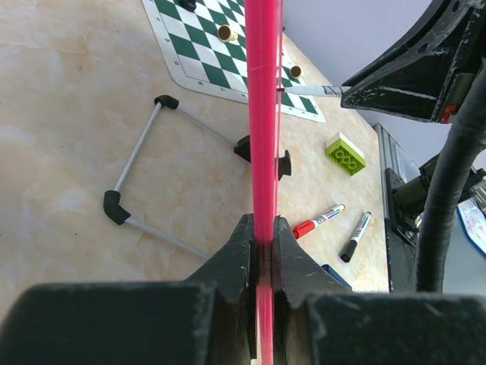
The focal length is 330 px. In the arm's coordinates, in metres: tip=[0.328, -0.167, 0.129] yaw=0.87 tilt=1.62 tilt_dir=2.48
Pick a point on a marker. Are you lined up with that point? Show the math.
Marker: pixel (306, 227)
Where the gripper would land if lowered vertically: (154, 309)
Error right in the picture: about 0.150 m
Error up in the picture: about 0.132 m
Picture right, in the arm's axes = (cos(yaw), sin(yaw)) = (cos(0.87), sin(0.87)) = (0.645, 0.764)
Picture up, in the arm's axes = (-sin(yaw), cos(yaw)) = (-0.764, 0.645)
Move = error right * picture right + error up * picture up = 0.150 * (0.645, 0.764) + 0.132 * (-0.764, 0.645) = (-0.004, 0.200) m
New position = tip + move = (0.328, -0.167) + (-0.004, 0.200) = (0.324, 0.033) m
Length of the move = sqrt((-0.004)^2 + 0.200^2) = 0.200 m
Lined up (within 0.02 m)? 0.200 >= 0.02, so no
